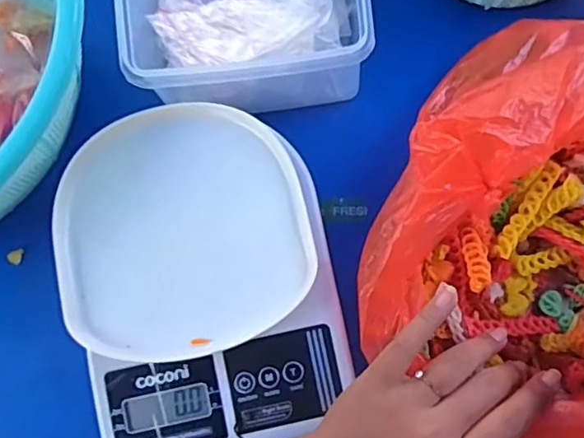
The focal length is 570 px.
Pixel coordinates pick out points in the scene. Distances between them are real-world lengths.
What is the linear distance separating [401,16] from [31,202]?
0.973 ft

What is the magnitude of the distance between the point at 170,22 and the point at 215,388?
0.24 m

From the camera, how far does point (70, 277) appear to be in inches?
14.15

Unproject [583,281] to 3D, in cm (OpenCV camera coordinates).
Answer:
(19.5, 4.1, 35.1)

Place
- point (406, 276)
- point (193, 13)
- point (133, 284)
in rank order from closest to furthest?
point (406, 276) < point (133, 284) < point (193, 13)

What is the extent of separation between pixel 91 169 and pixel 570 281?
12.59 inches

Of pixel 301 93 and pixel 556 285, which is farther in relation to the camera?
pixel 301 93

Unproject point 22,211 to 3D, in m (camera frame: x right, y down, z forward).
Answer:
(-0.178, -0.003, 0.415)

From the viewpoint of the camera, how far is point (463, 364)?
29.0cm

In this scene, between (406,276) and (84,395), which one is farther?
(84,395)

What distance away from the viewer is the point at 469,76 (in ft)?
1.23

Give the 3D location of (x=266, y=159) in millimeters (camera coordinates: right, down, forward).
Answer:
(-13, -36, 363)

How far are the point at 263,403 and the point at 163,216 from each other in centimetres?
13.4

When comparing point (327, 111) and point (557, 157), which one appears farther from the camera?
point (327, 111)

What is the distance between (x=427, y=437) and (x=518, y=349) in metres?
0.11

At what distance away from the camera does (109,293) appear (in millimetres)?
362

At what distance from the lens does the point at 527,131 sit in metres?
0.30

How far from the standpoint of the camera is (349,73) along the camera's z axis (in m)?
0.41

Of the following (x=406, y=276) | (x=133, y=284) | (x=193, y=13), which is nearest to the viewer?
(x=406, y=276)

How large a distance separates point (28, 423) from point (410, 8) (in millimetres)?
394

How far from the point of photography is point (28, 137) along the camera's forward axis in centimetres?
32.5

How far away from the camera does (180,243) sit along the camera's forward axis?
36.9 cm

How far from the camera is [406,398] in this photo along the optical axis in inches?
11.17
